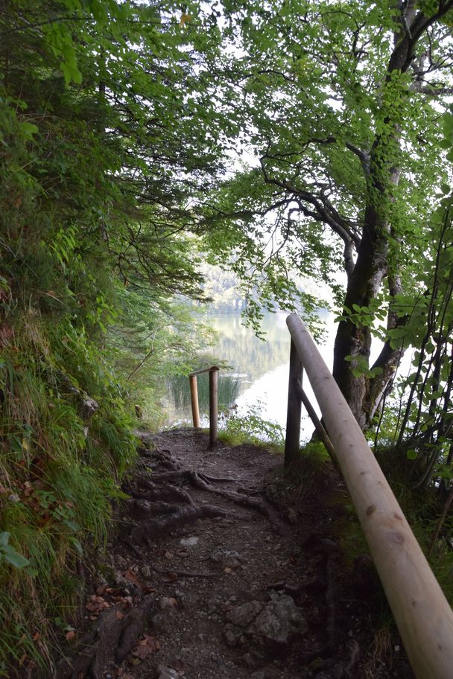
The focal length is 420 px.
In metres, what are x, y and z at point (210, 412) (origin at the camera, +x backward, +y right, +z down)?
(-7.06, -0.27, 1.23)

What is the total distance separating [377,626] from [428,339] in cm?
142

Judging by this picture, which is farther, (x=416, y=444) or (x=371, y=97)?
(x=371, y=97)

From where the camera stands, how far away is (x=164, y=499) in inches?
134

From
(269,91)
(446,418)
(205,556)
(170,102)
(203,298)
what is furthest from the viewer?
(203,298)

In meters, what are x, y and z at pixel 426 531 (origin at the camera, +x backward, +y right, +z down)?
(-2.20, 1.04, 1.00)

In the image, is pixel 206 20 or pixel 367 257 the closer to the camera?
pixel 206 20

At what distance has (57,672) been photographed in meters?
1.75

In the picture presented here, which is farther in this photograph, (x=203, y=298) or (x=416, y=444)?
(x=203, y=298)

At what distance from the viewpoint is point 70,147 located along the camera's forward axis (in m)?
3.25

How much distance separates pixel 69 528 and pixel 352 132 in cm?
530

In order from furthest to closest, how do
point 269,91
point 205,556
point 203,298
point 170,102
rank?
point 203,298, point 269,91, point 170,102, point 205,556

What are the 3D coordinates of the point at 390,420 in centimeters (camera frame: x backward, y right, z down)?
(-517, 200, 99)

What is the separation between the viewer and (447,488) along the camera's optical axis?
2422 mm

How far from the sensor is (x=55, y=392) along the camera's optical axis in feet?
8.64

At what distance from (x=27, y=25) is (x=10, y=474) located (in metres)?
2.24

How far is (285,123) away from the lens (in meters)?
5.55

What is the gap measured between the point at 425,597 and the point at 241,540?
7.87ft

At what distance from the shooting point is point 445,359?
7.73ft

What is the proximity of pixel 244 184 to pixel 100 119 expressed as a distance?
3.97 meters

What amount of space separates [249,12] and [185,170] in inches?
83.1

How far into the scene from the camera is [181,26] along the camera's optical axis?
4.23 m

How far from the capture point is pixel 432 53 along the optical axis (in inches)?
291
